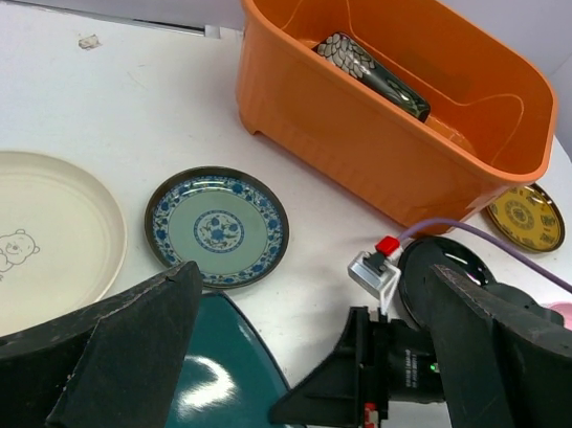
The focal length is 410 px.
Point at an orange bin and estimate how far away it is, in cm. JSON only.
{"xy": [483, 143], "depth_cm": 63.4}
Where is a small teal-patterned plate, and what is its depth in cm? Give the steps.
Position in the image: (213, 217)
Endpoints: (155, 192), (280, 258)
Size in pixels = √((280 − 155)² + (258 − 192)²) = 141 px
Actual size ≈ 14.9 cm
Distance from the camera = focal length × actual size / size in pixels = 410 × 14.9 / 141 = 43.3 cm
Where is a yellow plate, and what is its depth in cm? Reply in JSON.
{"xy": [525, 212], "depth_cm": 65.5}
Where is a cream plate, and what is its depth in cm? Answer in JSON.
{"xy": [62, 225], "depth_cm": 39.3}
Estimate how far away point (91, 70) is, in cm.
50.2
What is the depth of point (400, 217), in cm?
51.4
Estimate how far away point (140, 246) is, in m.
0.410
